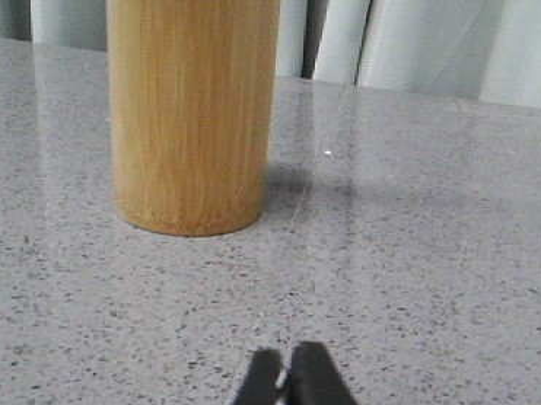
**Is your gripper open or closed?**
It looks closed, or nearly so.

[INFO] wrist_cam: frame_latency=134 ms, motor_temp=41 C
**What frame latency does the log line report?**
The log line reports a frame latency of 134 ms.

**Measure the straight-line distance from the bamboo cup at pixel x=193, y=91 to the point at x=66, y=296. I need it in cm.**
They're about 10.5 cm apart.

**closer one? the point at x=242, y=197 / the point at x=66, y=296**
Should be the point at x=66, y=296.

**What's the distance from my viewpoint to the point at x=495, y=313, in cm?**
Somewhere near 31.2 cm.

**Camera-wise, the bamboo cup at pixel x=193, y=91 or the point at x=56, y=188, which is closer?**
The bamboo cup at pixel x=193, y=91, by the look of it.

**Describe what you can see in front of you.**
A light brown, wooden-looking cylinder stands on a speckled grey surface, with its top out of view. Behind the surface is something pale with vertical folds or panels, and the dark tips of my gripper show at the bottom of the view.

